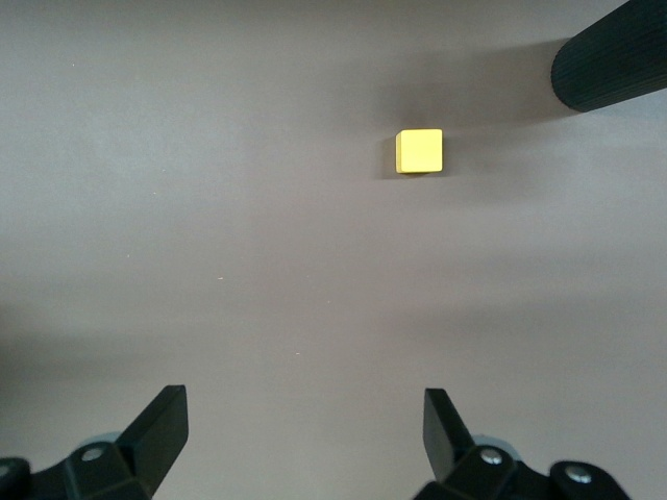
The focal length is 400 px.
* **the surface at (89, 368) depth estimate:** 582 mm
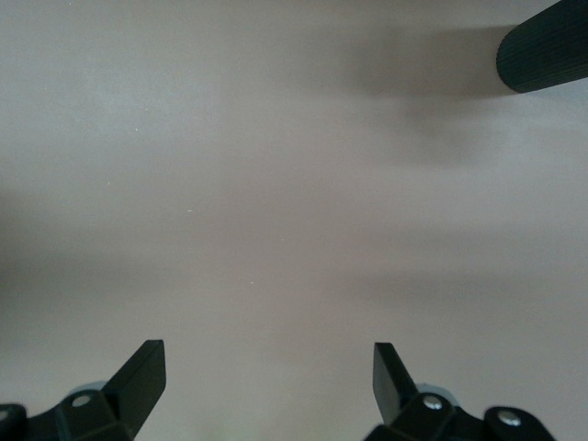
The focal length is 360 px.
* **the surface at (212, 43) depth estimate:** 513 mm
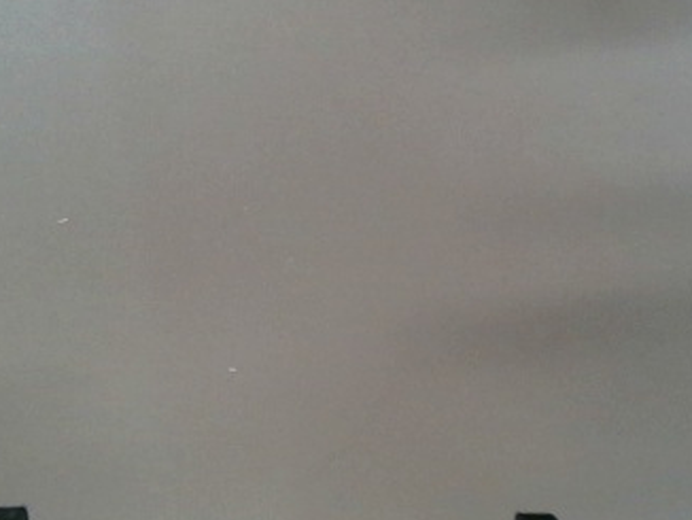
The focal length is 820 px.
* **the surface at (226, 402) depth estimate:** 579 mm
